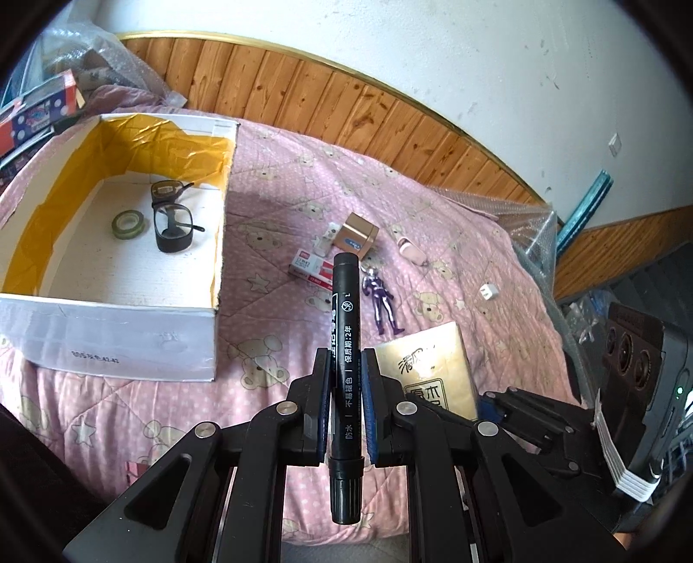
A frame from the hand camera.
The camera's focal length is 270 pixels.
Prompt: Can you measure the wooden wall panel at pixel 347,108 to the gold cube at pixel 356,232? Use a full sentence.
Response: The segment joining the wooden wall panel at pixel 347,108 and the gold cube at pixel 356,232 has a length of 0.448 metres.

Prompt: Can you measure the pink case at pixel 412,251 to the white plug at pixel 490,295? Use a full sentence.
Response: The segment joining the pink case at pixel 412,251 and the white plug at pixel 490,295 has a length of 0.223 metres.

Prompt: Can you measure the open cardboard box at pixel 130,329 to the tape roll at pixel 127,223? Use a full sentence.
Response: The segment joining the open cardboard box at pixel 130,329 and the tape roll at pixel 127,223 has a length of 0.225 metres.

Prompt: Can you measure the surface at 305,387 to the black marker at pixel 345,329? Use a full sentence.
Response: The segment joining the surface at 305,387 and the black marker at pixel 345,329 has a length of 0.035 metres.

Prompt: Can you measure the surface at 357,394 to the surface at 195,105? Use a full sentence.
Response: The segment joining the surface at 357,394 and the surface at 195,105 has a length of 0.802 metres.

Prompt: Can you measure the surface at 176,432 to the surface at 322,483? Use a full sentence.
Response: The segment joining the surface at 176,432 and the surface at 322,483 has a length of 0.137 metres.

